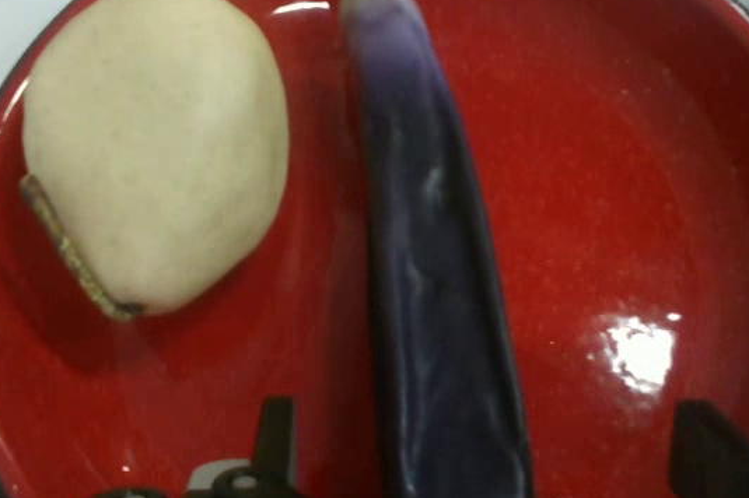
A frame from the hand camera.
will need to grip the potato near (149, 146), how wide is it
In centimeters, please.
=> roughly 7 cm
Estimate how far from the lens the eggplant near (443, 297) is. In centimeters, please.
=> roughly 21 cm
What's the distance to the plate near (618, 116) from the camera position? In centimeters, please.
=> roughly 27 cm
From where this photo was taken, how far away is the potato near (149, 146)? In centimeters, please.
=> roughly 21 cm
